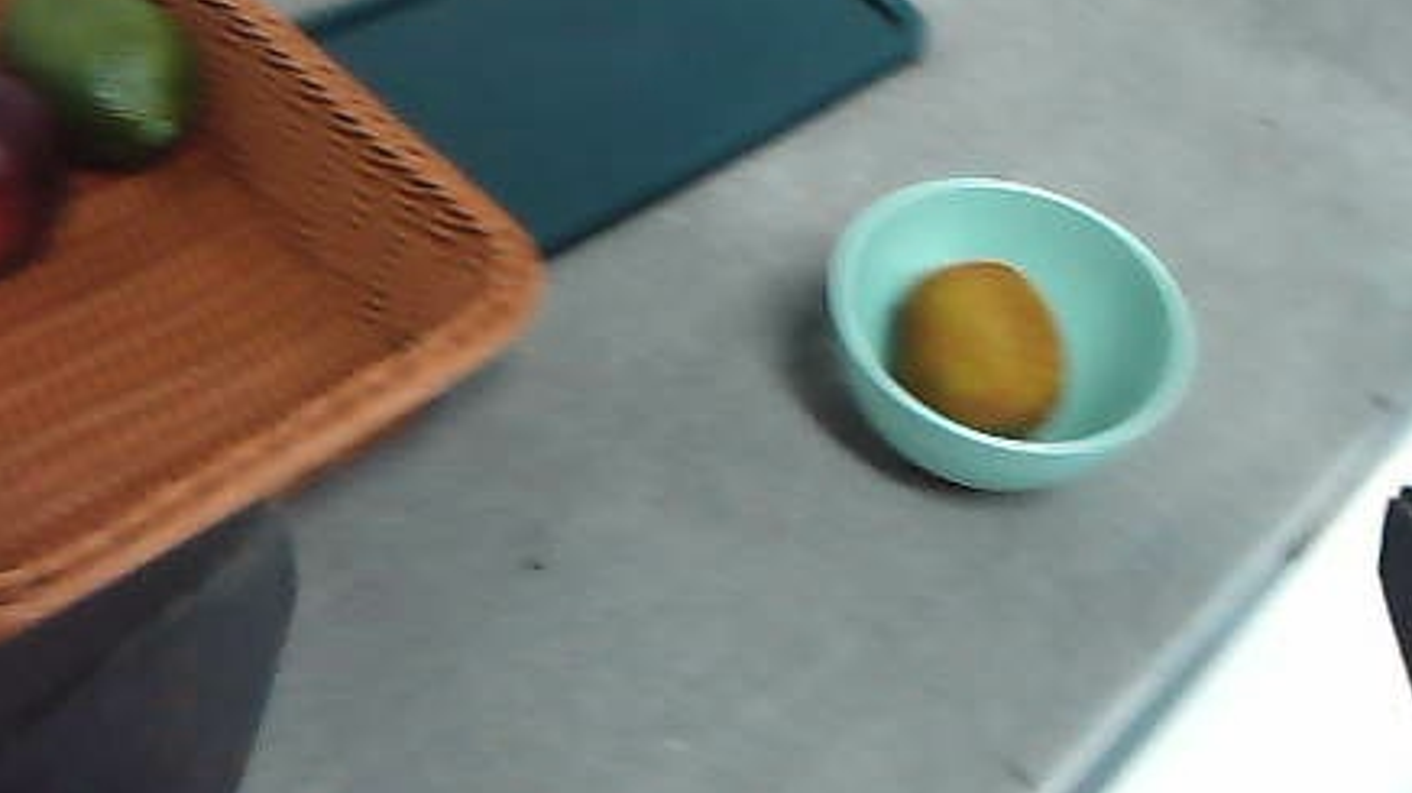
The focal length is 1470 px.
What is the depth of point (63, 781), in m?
0.092
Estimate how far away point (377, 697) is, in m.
0.411
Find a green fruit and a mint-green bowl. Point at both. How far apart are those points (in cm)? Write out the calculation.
Green fruit: at (102, 53), depth ~ 49.2 cm
Mint-green bowl: at (1125, 318), depth ~ 51.8 cm
Difference in the image plane ~ 35.8 cm
Depth difference = 51.8 - 49.2 = 2.6 cm
Straight-line distance = sqrt(difference in the image plane**2 + depth difference**2) = sqrt(35.8**2 + 2.6**2) = 35.9 cm
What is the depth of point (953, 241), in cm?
53.6
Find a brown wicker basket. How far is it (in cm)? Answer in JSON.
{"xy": [241, 309], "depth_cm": 48.8}
